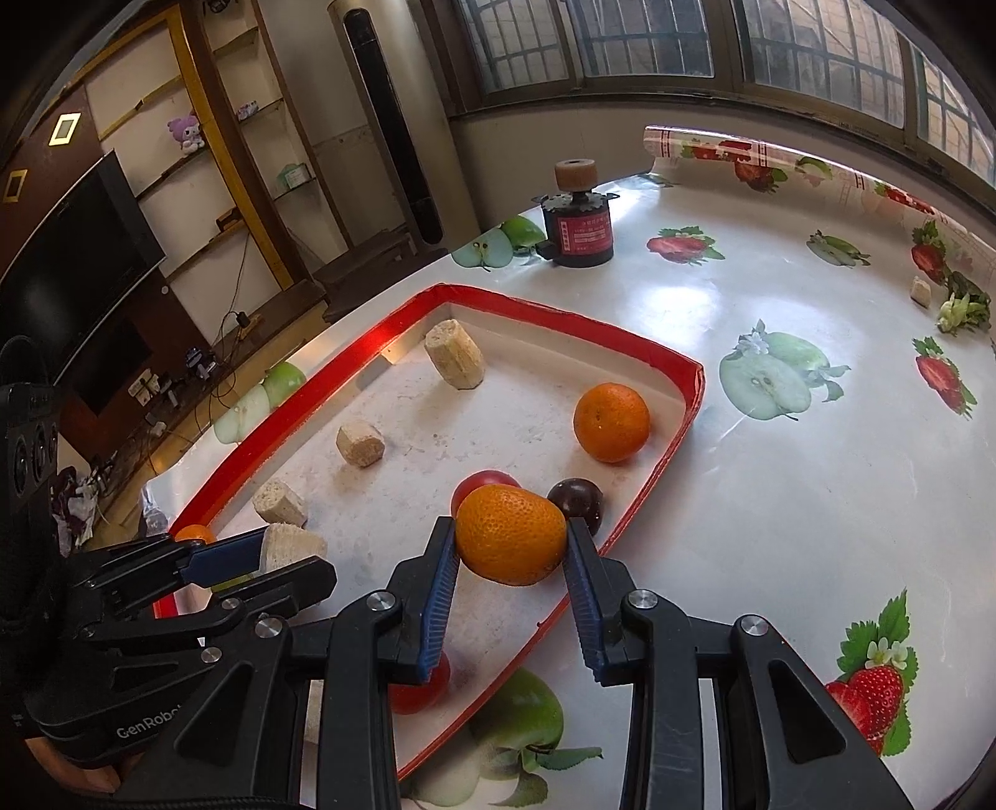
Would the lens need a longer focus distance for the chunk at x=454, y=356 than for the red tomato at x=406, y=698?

Yes

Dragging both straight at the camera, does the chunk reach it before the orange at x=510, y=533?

No

